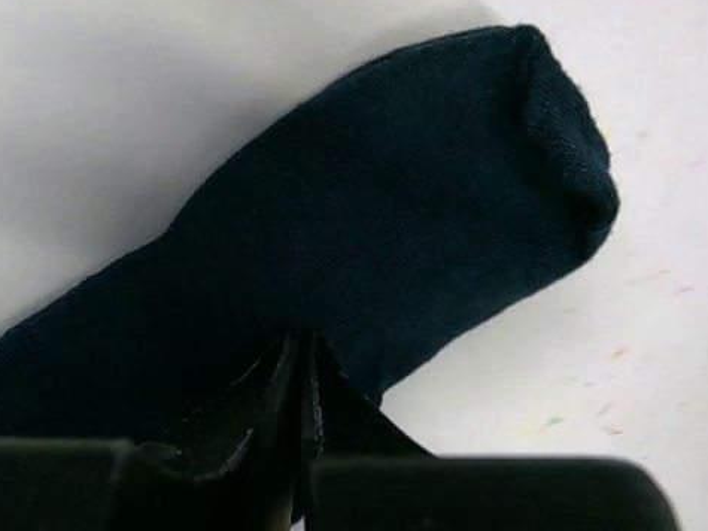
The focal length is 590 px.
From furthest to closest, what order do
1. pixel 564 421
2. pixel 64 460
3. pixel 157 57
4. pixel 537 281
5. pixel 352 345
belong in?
pixel 564 421 > pixel 537 281 > pixel 352 345 > pixel 157 57 > pixel 64 460

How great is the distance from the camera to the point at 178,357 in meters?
0.130

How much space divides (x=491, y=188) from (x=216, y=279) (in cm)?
7.8

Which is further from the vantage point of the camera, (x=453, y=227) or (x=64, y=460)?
(x=453, y=227)

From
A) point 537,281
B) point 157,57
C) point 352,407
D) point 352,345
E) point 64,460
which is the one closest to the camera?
point 64,460

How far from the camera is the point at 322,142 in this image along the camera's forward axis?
13.4 cm

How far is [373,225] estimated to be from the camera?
0.145 m

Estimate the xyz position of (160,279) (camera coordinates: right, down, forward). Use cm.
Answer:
(-4.2, 0.3, 12.4)

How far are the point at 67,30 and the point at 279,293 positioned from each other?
69 millimetres

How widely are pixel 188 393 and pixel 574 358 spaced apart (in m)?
0.149

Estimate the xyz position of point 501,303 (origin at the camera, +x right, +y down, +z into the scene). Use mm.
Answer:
(44, 12, 179)

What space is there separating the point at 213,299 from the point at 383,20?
75mm

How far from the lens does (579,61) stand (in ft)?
0.563

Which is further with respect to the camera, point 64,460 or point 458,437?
point 458,437

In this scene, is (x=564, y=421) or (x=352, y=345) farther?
(x=564, y=421)

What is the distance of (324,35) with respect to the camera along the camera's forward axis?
5.08 inches

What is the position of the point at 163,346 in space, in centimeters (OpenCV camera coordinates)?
(-4.2, 1.8, 12.7)

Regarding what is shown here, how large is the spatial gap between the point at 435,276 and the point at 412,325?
0.015 meters

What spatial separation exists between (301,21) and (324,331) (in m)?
0.072

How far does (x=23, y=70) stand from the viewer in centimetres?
10.2

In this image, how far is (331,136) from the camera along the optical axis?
0.134 m

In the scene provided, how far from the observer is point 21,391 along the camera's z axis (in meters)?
0.116

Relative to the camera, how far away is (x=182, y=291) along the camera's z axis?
0.127 m
